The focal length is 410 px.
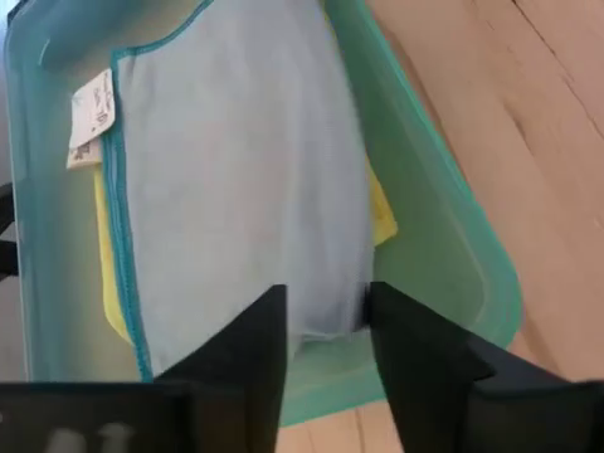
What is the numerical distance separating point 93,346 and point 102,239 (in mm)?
57

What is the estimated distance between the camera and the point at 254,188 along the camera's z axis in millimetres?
166

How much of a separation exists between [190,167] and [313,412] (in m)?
0.123

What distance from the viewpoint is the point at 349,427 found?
0.167 meters

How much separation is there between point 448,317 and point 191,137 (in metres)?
0.139

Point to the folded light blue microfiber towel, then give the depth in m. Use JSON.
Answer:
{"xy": [240, 189], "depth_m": 0.171}

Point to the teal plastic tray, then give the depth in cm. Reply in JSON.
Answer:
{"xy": [454, 252], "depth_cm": 16.1}

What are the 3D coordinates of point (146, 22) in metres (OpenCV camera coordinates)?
(-0.101, -0.132, 0.259)

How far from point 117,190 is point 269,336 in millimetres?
166

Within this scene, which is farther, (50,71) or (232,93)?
(50,71)

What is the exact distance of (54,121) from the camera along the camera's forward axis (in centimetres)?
26.1

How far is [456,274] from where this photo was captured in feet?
0.521

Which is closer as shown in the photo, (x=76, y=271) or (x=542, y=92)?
(x=542, y=92)

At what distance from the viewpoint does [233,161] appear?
0.580 ft

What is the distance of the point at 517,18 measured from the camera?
6.58 inches

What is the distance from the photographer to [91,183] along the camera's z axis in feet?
0.805

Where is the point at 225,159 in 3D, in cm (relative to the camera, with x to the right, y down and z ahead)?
(-3.4, -3.0, 18.0)

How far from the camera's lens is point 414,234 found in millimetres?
168

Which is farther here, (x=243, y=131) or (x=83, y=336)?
(x=83, y=336)
